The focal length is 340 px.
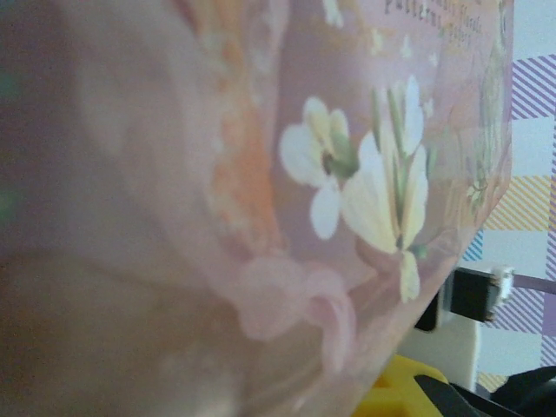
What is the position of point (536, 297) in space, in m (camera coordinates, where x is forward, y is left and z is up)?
(0.536, -0.419, -0.140)

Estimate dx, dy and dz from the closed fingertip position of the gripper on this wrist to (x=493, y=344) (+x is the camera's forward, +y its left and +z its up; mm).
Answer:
(480, -373, -194)

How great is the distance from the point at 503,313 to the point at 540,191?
0.676 ft

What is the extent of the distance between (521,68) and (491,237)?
0.265m

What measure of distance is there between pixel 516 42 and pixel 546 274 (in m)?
0.362

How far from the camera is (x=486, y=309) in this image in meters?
0.157

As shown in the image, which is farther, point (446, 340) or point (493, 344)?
point (493, 344)

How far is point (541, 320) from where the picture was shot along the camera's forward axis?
1.757 feet

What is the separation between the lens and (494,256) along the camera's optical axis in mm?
565

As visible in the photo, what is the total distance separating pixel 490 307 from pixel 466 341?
0.021 metres

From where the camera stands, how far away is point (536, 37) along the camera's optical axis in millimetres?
494

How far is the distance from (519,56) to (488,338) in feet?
1.494

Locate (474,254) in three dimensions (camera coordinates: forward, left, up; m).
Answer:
(0.579, -0.345, -0.078)

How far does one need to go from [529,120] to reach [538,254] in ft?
0.690

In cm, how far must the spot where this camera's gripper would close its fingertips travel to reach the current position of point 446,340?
11.9

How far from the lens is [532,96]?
19.96 inches

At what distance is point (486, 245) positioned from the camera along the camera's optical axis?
569 mm

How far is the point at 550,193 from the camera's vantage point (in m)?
0.517

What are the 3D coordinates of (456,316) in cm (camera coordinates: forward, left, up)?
(16.8, -9.1, -5.3)

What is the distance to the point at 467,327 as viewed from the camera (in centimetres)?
16.5

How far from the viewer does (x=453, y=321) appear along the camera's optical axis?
0.168 m
